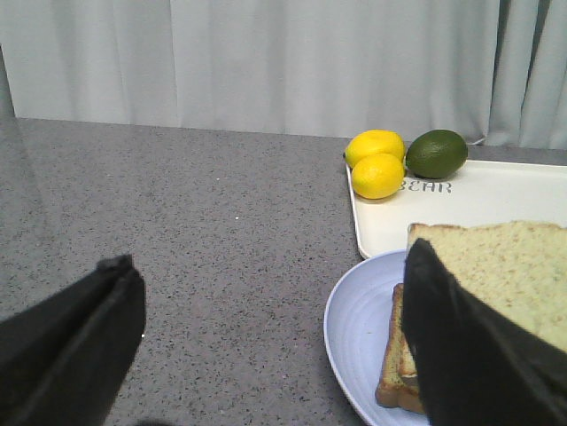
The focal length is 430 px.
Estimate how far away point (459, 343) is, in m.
0.085
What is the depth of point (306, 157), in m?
0.677
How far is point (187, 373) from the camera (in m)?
0.329
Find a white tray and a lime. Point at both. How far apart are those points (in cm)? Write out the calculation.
White tray: pixel (485, 193), depth ~ 59.3 cm
Lime: pixel (438, 153), depth ~ 58.8 cm
Gap across the image ~ 8.4 cm
Depth gap = 59.3 - 58.8 = 0.5 cm
Straight-line distance = sqrt(gap across the image**2 + depth gap**2) = sqrt(8.4**2 + 0.5**2) = 8.4 cm
